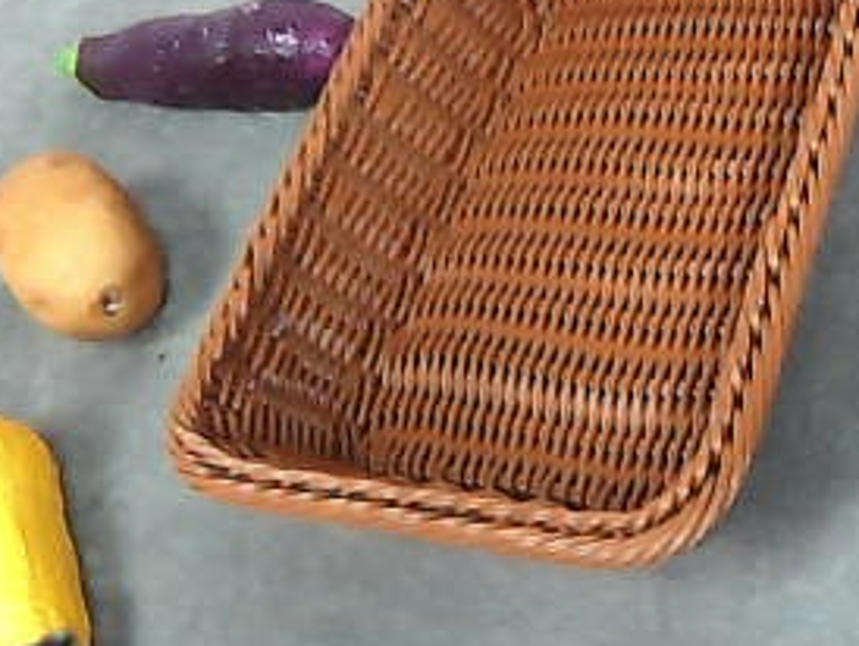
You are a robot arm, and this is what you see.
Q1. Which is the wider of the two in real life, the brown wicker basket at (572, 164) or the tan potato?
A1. The brown wicker basket.

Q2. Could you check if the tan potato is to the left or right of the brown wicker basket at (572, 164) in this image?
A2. Left.

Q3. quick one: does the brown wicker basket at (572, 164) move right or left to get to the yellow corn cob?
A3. Left.

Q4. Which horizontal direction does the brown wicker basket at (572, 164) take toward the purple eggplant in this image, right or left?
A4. Left.

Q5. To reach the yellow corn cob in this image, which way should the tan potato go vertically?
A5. Down.

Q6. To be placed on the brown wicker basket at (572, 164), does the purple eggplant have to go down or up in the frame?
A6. Down.

